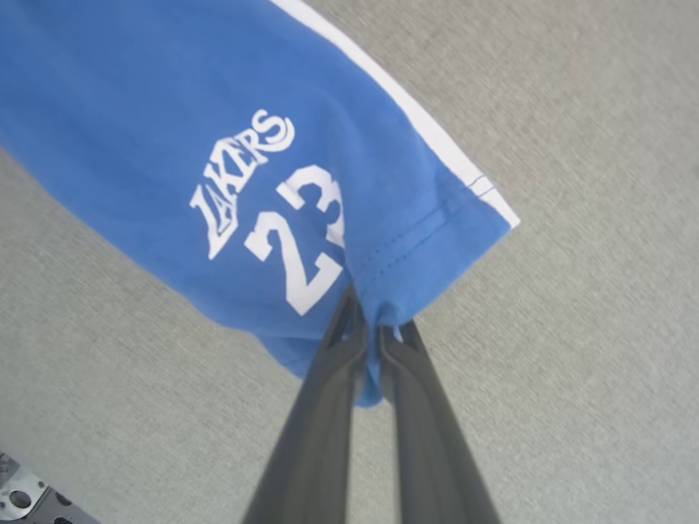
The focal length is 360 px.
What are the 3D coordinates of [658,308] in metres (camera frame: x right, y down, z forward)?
(0.163, 0.025, 0.183)

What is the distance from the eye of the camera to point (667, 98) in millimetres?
179

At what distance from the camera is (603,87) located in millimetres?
175

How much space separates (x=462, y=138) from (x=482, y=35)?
0.051 metres

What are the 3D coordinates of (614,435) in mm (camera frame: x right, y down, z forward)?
(144, 94, 189)

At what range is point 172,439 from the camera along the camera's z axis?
0.186 metres

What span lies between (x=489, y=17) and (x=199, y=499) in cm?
28.7

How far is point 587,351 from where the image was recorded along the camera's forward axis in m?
0.182

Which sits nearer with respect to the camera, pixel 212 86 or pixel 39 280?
pixel 212 86

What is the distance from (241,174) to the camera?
15.1 centimetres

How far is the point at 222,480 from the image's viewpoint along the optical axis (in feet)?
0.619

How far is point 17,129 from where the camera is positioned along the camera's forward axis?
0.530 ft

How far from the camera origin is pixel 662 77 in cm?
17.8

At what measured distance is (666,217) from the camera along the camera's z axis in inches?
7.10

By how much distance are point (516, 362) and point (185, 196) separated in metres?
0.177

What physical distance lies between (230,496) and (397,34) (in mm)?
247

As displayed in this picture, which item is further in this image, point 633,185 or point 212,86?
point 633,185

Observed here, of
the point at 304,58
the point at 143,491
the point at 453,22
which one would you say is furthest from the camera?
the point at 143,491

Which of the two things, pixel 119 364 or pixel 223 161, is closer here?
pixel 223 161

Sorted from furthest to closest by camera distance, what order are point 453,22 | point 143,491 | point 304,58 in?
point 143,491, point 453,22, point 304,58

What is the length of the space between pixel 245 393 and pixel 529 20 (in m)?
0.232

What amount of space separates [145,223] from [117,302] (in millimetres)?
45

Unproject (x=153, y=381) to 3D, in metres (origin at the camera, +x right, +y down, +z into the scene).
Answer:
(-0.098, 0.060, 0.181)
